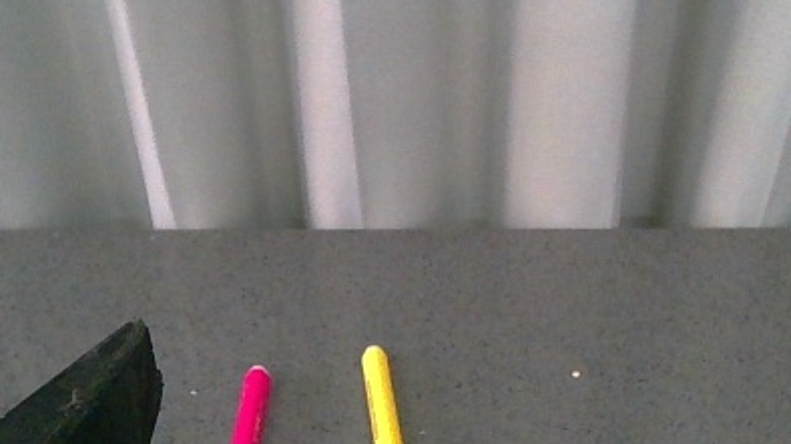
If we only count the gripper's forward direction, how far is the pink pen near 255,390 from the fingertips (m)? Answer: It's 0.274 metres.
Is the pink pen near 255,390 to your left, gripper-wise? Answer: yes
